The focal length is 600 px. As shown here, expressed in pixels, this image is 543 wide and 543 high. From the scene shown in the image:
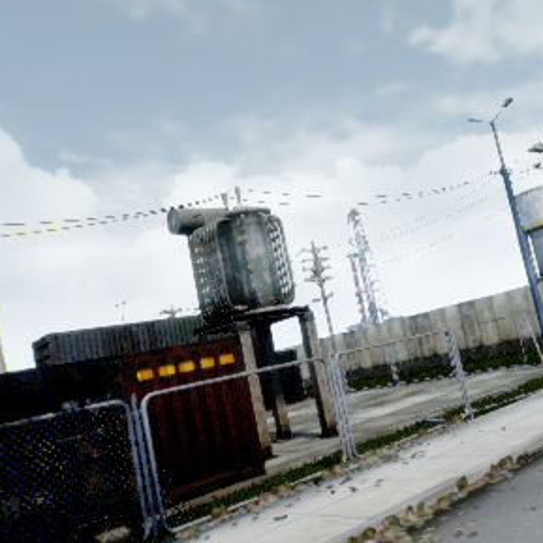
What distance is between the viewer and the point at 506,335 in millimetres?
32908

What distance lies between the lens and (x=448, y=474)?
29.0 ft

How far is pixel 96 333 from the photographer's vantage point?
31.6m

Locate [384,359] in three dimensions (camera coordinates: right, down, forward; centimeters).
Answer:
(811, 625, 4115)

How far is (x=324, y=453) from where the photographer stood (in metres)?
13.8

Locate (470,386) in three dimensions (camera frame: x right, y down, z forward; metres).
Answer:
(7.35, 4.23, 20.98)

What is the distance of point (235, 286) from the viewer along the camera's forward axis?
54.9 feet

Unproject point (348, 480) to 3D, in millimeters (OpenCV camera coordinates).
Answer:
(1350, 3501, 9923)

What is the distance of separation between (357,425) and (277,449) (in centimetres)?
260

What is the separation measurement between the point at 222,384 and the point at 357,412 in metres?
9.56

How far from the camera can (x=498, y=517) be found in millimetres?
6919

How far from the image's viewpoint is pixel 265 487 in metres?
11.4

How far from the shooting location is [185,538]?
883 centimetres

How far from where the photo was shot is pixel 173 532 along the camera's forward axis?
29.6ft
